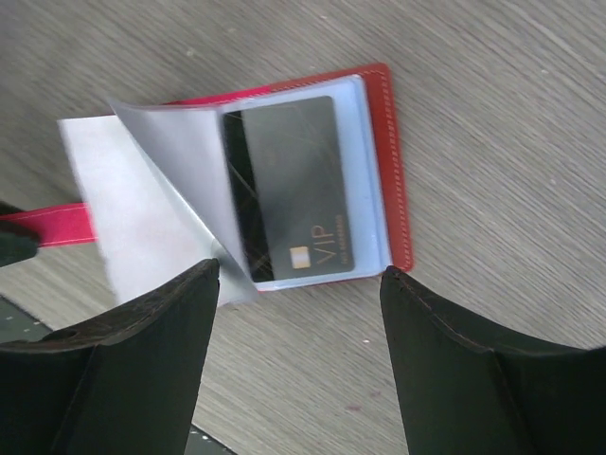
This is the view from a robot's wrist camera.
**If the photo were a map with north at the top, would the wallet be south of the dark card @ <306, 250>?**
no

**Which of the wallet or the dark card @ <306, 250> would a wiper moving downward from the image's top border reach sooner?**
the wallet

